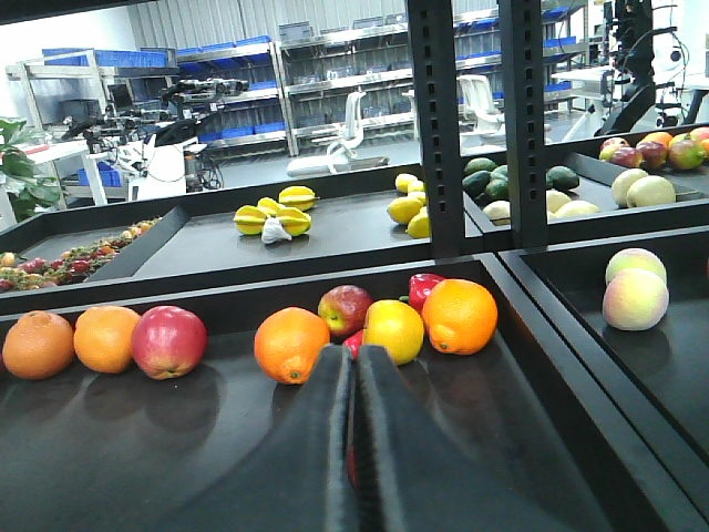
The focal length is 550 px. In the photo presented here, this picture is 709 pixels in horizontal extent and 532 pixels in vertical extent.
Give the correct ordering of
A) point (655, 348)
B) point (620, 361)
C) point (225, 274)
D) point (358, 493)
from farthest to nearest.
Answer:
point (225, 274), point (655, 348), point (620, 361), point (358, 493)

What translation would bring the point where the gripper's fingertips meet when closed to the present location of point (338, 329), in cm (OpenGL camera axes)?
(-2.4, -8.1, -62.6)

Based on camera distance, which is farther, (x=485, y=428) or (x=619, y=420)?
(x=485, y=428)

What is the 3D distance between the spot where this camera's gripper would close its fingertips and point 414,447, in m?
0.043

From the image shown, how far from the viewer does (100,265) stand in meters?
1.244

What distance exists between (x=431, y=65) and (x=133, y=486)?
2.064ft

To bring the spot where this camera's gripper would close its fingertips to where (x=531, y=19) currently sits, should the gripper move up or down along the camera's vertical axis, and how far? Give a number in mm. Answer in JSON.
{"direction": "up", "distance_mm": 339}

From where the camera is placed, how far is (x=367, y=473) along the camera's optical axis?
92 mm

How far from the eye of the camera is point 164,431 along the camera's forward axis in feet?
2.069

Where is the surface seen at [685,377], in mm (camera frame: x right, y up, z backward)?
(348, -137, -587)

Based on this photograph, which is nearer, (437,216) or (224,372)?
(224,372)

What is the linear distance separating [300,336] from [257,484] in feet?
1.973

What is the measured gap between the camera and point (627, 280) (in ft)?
2.221

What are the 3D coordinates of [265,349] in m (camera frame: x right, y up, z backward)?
(-0.110, -0.123, -0.662)

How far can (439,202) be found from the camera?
82.5 cm

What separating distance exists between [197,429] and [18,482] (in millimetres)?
186

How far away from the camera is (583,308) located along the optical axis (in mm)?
770

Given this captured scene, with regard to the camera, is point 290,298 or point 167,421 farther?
point 290,298

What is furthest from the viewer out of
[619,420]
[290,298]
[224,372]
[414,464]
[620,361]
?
[290,298]

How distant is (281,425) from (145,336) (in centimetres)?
68.7

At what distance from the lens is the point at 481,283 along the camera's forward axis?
0.813 m

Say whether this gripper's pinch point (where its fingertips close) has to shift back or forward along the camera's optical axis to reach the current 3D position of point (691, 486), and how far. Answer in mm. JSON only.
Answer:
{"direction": "forward", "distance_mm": 247}

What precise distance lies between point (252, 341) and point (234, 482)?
30.26 inches

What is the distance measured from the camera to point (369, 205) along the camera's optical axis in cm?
147.4

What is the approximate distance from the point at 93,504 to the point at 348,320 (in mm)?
356

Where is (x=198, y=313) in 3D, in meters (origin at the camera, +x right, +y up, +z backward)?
(-0.241, -0.099, -0.839)

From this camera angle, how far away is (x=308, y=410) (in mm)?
87
